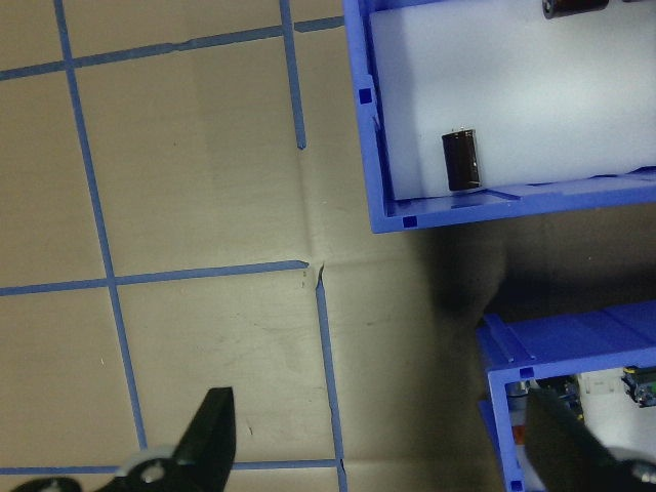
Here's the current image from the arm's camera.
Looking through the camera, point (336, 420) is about 54 cm away.
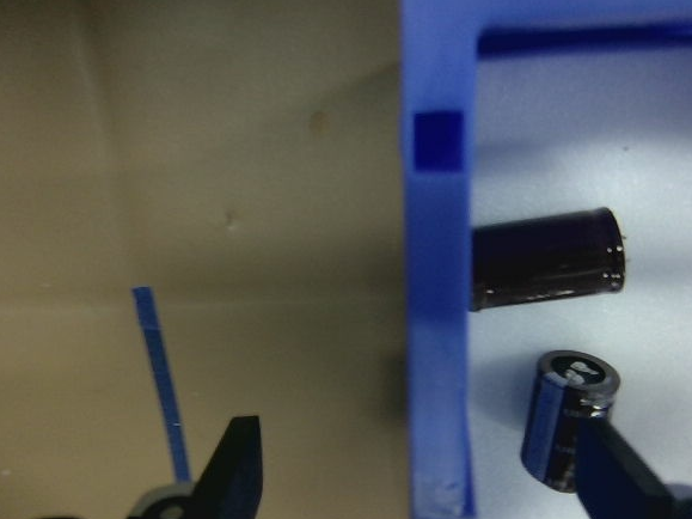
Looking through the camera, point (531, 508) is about 26 cm away.
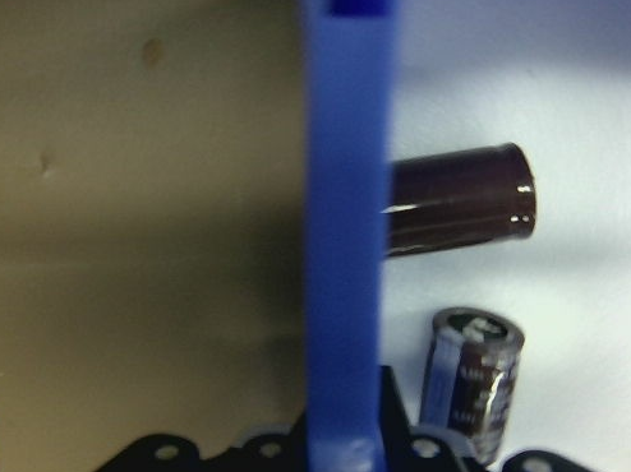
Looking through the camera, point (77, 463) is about 27 cm away.
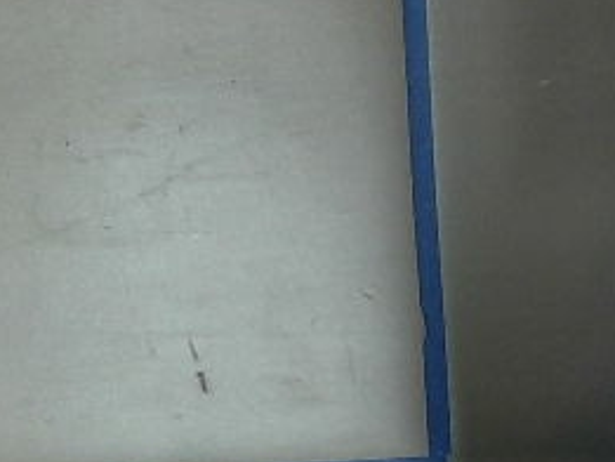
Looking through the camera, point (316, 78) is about 45 cm away.
